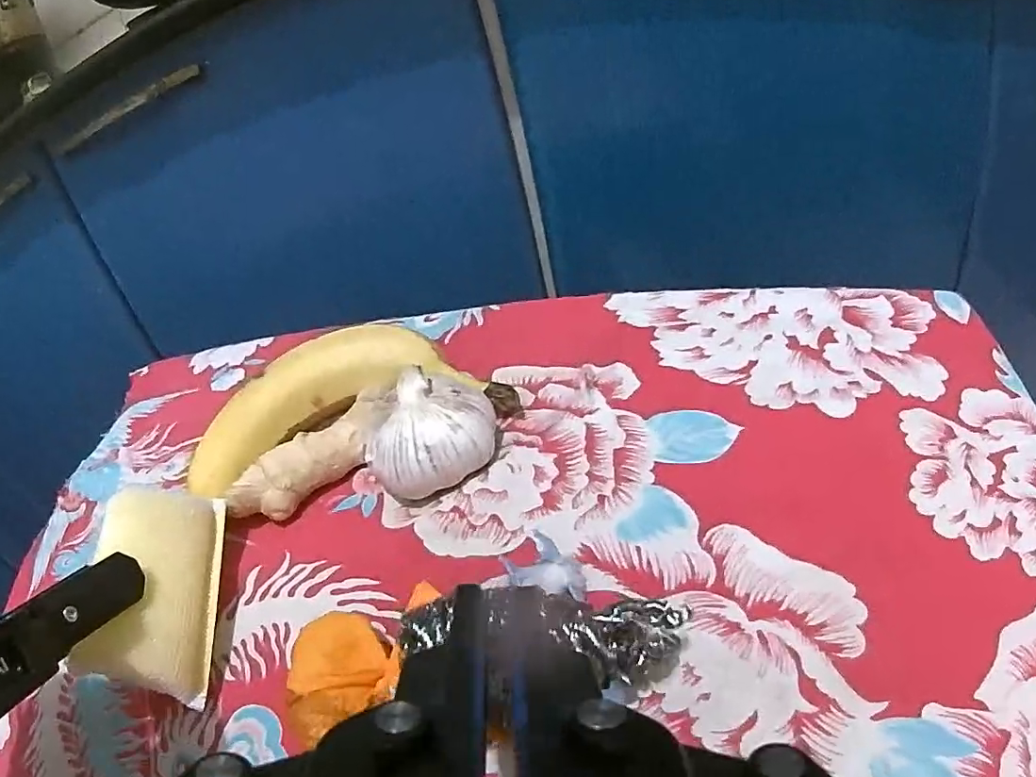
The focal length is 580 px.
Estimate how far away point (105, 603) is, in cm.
15.2
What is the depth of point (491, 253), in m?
0.453
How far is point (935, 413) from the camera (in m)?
0.199
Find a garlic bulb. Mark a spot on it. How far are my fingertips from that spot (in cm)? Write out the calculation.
Where the fingertips would meet: pixel (499, 613), depth: about 12.9 cm
Garlic bulb: pixel (437, 436), depth: about 21.6 cm
Forward = object depth - fingertip depth = 21.6 - 12.9 = 8.7 cm
Right of the fingertips: about -2.2 cm
Down from the fingertips: about -4.3 cm
Straight-line distance = sqrt(forward^2 + right^2 + down^2) = sqrt(8.7^2 + (-2.2)^2 + (-4.3)^2) = 10.0 cm
